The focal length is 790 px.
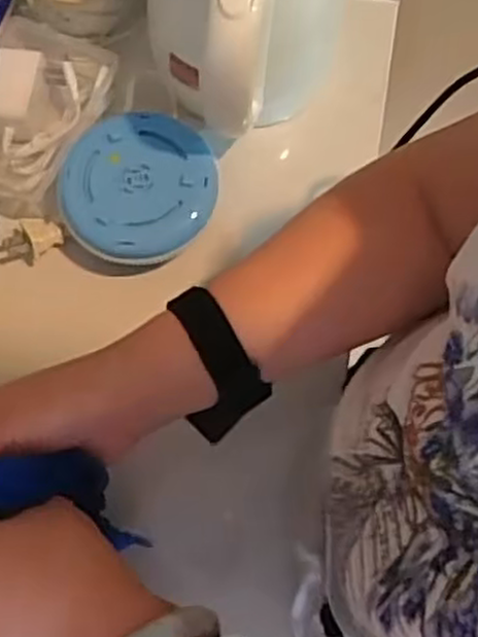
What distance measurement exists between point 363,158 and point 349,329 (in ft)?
0.697

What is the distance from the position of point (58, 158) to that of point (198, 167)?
0.104 metres

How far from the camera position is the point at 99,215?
522mm

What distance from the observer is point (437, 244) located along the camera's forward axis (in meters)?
0.406

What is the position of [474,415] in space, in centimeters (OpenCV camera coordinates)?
(7.7, 3.1, 26.2)

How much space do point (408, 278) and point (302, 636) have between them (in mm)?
208

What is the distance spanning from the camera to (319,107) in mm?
585

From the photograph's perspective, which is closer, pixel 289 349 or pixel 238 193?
pixel 289 349

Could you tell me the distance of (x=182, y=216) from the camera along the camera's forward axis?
52.4cm

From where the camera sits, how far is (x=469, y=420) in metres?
0.262

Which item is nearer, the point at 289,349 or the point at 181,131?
the point at 289,349

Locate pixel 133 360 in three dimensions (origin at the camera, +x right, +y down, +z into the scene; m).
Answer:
(-0.054, 0.021, 0.408)

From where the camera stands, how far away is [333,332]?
409 mm

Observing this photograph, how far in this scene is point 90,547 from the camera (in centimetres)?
35.3

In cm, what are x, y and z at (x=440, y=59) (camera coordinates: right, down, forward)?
(43.7, -56.4, 165.9)

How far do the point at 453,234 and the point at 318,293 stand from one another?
79mm

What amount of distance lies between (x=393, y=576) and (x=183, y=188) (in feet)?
0.995

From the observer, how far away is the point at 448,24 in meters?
1.625

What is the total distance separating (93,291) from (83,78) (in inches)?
6.70

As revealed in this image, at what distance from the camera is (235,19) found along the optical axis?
1.377 ft
